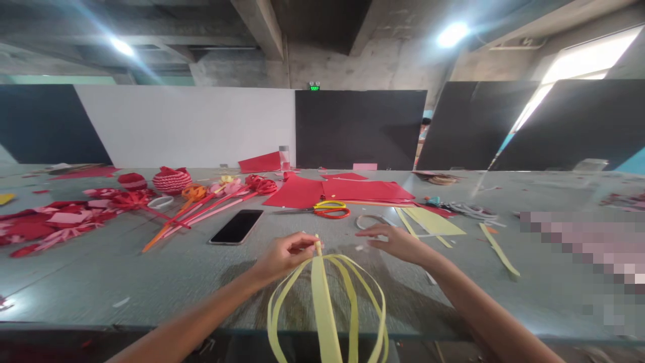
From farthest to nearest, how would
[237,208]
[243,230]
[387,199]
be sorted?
[387,199] → [237,208] → [243,230]

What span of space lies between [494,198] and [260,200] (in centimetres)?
86.7

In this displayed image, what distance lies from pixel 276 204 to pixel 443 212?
54.0 centimetres

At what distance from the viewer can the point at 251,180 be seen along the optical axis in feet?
2.148

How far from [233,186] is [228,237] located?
0.934 ft

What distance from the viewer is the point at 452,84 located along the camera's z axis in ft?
2.530

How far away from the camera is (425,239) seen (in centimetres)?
39.1

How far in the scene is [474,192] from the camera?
65.0 cm

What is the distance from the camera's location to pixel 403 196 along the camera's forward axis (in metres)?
0.601

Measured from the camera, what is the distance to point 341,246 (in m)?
0.362

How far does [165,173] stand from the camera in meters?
0.608

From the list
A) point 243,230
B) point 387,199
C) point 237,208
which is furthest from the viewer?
point 387,199

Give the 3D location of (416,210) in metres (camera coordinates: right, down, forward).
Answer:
(0.323, 0.119, 0.521)

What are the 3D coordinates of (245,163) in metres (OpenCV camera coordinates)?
(-0.462, -0.170, 1.047)

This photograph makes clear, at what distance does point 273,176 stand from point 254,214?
0.424 meters

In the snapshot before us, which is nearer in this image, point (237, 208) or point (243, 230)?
point (243, 230)

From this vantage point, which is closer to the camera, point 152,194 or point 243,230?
point 243,230

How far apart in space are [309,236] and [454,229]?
40.5cm

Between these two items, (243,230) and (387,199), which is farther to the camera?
(387,199)

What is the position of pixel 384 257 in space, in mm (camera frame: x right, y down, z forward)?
(141, 203, 332)

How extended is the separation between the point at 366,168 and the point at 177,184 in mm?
973

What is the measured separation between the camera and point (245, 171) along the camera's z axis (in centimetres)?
101.7

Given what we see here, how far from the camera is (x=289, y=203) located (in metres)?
0.559
